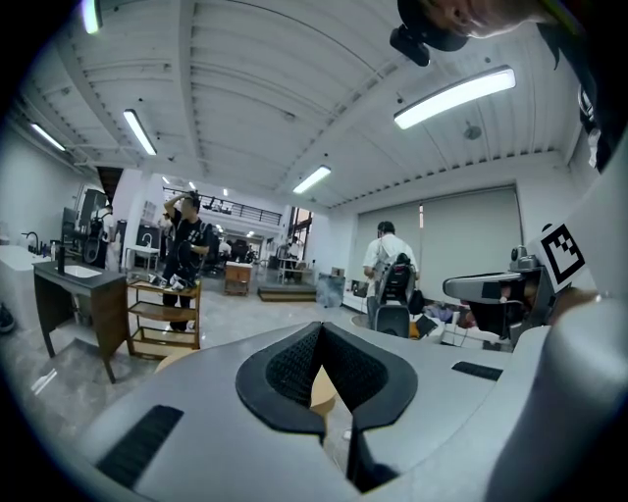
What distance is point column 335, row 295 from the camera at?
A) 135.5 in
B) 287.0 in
A
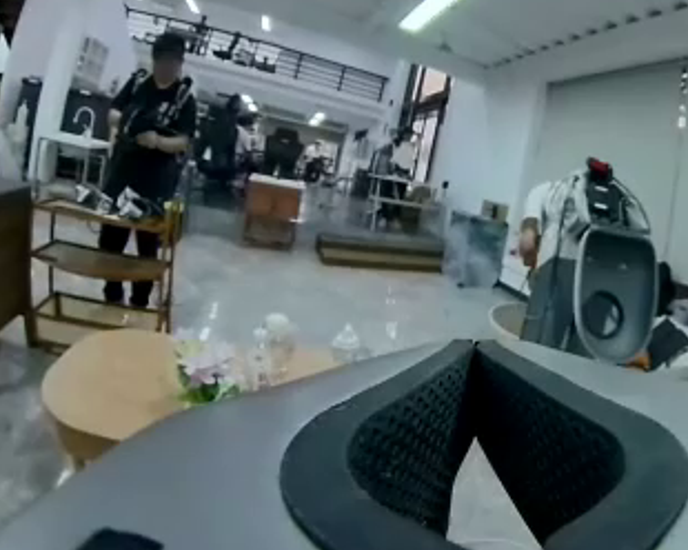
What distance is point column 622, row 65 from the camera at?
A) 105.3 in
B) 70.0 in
B
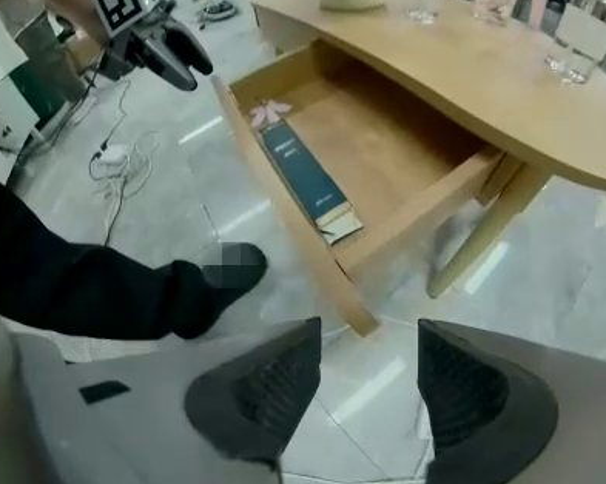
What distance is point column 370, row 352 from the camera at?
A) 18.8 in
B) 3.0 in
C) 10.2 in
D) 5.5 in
A
